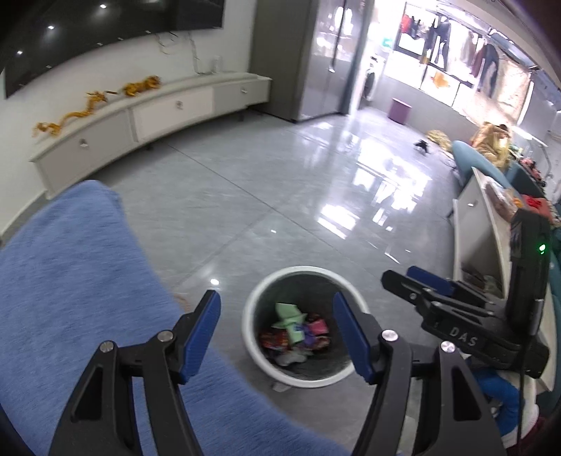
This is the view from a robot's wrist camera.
Operator: the depth at the point at (322, 341)? [cm] Answer in a sentence.
Robot: The point at (322, 341) appears at a camera distance of 49.4 centimeters.
Operator: Can you see a white round trash bin? Write 1 for yes and 0 for no.
Robot: 1
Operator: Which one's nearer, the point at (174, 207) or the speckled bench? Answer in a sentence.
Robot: This photo doesn't show any speckled bench.
